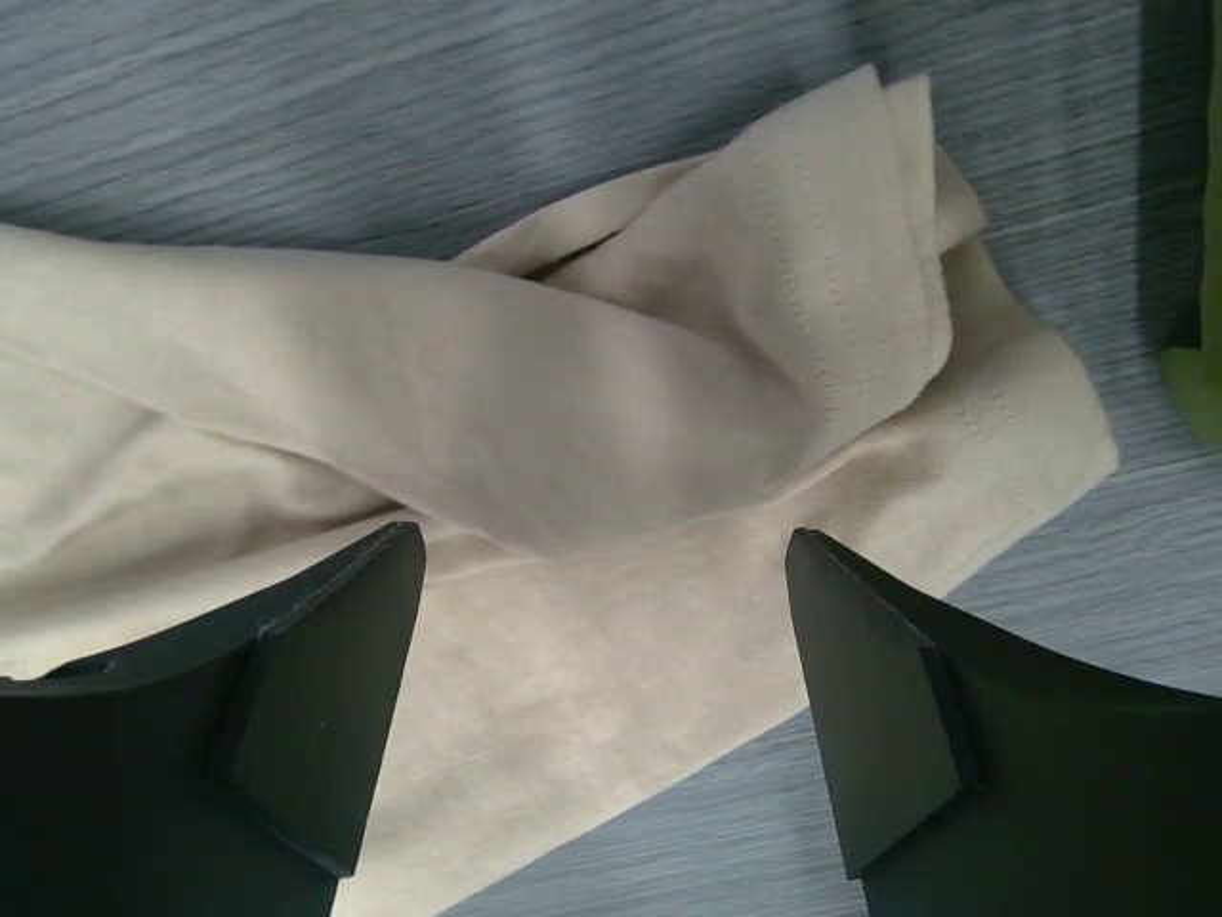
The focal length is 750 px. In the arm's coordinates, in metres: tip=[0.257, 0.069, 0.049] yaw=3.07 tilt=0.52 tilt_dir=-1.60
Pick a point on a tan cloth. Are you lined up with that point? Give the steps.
Tan cloth: pixel (791, 342)
Spot straight below the gripper: (603, 511)
Gap right in the picture ≈ 0.035 m
Gap up in the picture ≈ 0.041 m
Picture right, in the arm's axes = (cos(yaw), sin(yaw)) = (cos(3.07), sin(3.07)) = (-0.997, 0.072)
Picture up, in the arm's axes = (-sin(yaw), cos(yaw)) = (-0.072, -0.997)
Move = gap right × picture right + gap up × picture up = 0.035 × (-0.997, 0.072) + 0.041 × (-0.072, -0.997) = (-0.038, -0.038) m
New position = tip + move = (0.257, 0.069) + (-0.038, -0.038) = (0.219, 0.031) m
Length of the move = √((-0.038)² + (-0.038)²) = 0.054 m
Lined up (within 0.02 m)? 0.054 ≥ 0.02, so no
